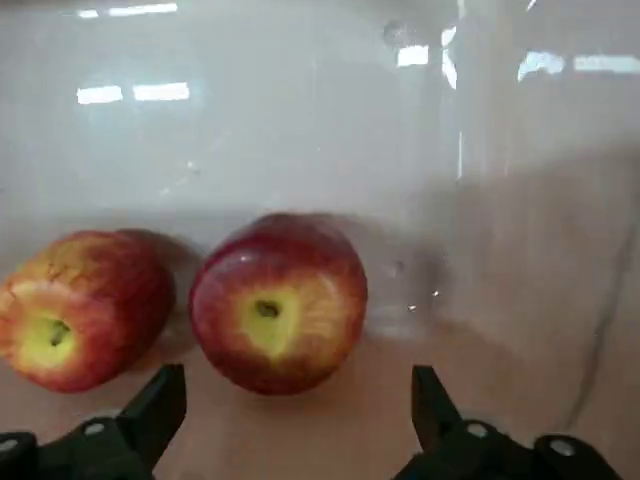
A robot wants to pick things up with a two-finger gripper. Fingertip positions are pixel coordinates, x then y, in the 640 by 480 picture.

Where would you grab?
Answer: [[188, 253], [376, 336]]

